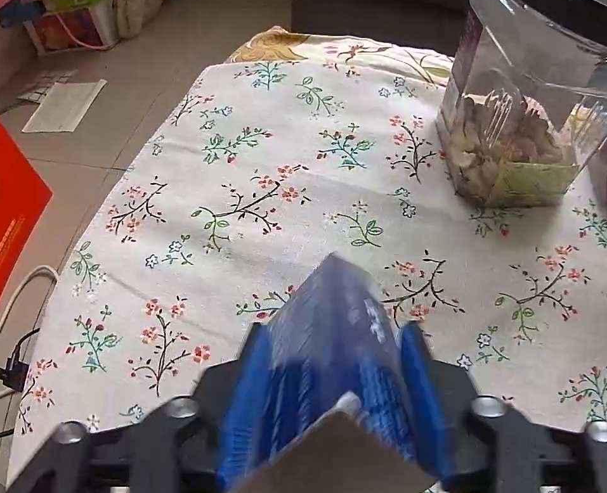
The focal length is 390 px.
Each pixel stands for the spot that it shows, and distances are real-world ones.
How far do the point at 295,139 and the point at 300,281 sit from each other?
112 millimetres

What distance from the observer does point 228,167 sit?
0.277m

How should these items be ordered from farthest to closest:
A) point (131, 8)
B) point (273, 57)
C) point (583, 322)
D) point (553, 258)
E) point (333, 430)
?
point (131, 8), point (273, 57), point (553, 258), point (583, 322), point (333, 430)

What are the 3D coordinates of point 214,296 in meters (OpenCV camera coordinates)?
(-0.053, 0.030, 0.229)

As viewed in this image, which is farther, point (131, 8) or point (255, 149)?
point (131, 8)

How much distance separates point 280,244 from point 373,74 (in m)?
0.169

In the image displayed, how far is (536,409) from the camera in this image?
0.182 metres

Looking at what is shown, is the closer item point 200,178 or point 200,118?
point 200,178

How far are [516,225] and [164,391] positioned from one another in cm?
24.8

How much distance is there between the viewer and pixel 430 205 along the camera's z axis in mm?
250

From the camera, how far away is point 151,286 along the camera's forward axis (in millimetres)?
235

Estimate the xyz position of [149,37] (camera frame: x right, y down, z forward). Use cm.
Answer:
(-41.7, -54.5, 86.8)

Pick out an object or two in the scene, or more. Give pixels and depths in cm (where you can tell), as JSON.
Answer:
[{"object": "floral tablecloth", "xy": [241, 173], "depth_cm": 27.2}, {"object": "dark blue cardboard box", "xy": [336, 358]}]

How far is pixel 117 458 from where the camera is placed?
2.57 inches

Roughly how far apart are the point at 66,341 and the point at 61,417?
5.0 centimetres

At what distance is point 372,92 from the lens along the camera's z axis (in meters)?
0.295

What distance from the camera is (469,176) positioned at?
240 mm

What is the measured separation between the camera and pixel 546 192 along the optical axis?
233mm
